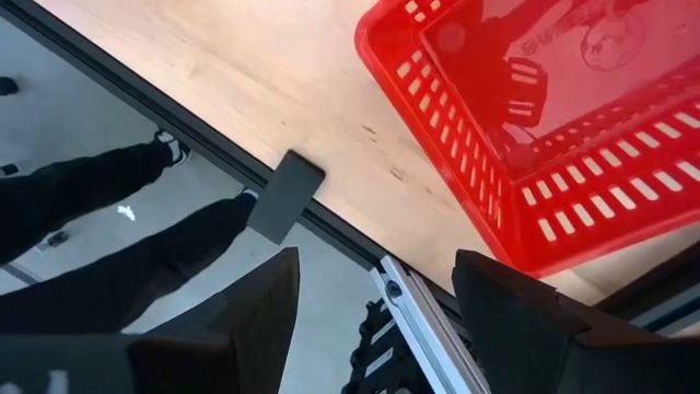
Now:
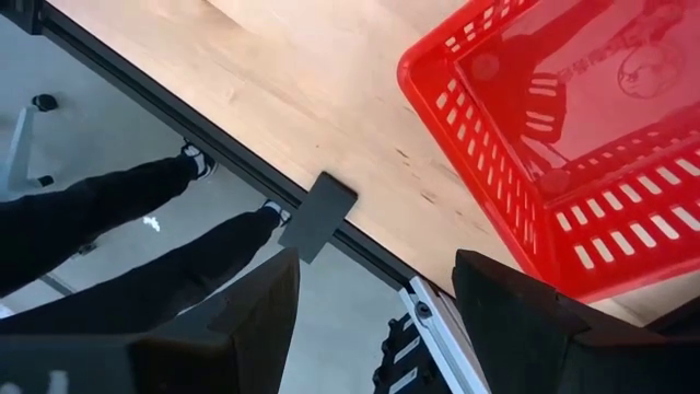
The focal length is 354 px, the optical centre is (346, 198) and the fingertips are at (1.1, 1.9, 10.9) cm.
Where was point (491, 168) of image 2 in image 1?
[456, 142]
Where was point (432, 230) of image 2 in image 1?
[401, 208]
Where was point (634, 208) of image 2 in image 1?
[596, 180]
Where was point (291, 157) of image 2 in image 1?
[257, 135]
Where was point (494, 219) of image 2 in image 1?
[459, 194]
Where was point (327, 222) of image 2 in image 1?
[295, 202]
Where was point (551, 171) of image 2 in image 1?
[517, 146]
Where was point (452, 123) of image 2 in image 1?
[414, 94]
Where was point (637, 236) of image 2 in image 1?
[596, 208]
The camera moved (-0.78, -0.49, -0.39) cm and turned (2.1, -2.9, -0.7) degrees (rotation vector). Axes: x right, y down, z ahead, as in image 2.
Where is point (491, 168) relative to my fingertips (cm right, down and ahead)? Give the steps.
Same point in image 1: (456, 142)
Lens distortion: small
Corrected for the turn = (456, 142) rotated by (-2.1, 2.9, 0.7) degrees = (476, 156)
Shift in x = 476 − 491 = -15 px
Pixels from centre = 476 − 346 = 130 px
Depth = (focal length × move right − pixels from centre × move ahead) ÷ shift = (354 × (-0.78) − 130 × (-0.39)) ÷ (-15) = (-276.12 − (-50.7)) ÷ (-15) = -225.42 ÷ (-15) = 15.0 cm
Right of the camera = (x − centre x) × depth ÷ focal length = (491 − 346) × 15.0 ÷ 354 = 6.1 cm
Down from the camera = (y − centre y) × depth ÷ focal length = (168 − 198) × 15.0 ÷ 354 = -1.3 cm
Offset = (right, down, depth) − fingertips = (6.1, -1.3, 15.0) − (1.1, 1.9, 10.9) = (5.0, -3.2, 4.1) cm
Is that point where the fingertips would close? no
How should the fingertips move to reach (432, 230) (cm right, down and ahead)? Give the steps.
Same point in image 1: (401, 208)
Lens distortion: small
Corrected for the turn = (401, 208) rotated by (-2.1, 2.9, 0.7) degrees = (419, 222)
Shift in x = 419 − 432 = -13 px
Pixels from centre = 419 − 346 = 73 px
Depth = (focal length × move right − pixels from centre × move ahead) ÷ shift = (354 × (-0.78) − 73 × (-0.39)) ÷ (-13) = (-276.12 − (-28.47)) ÷ (-13) = -247.65 ÷ (-13) = 19.1 cm
Right of the camera = (x − centre x) × depth ÷ focal length = (432 − 346) × 19.1 ÷ 354 = 4.6 cm
Down from the camera = (y − centre y) × depth ÷ focal length = (230 − 198) × 19.1 ÷ 354 = 1.7 cm
Offset = (right, down, depth) − fingertips = (4.6, 1.7, 19.1) − (1.1, 1.9, 10.9) = (3.5, -0.2, 8.2) cm
Is that point where the fingertips would close? no
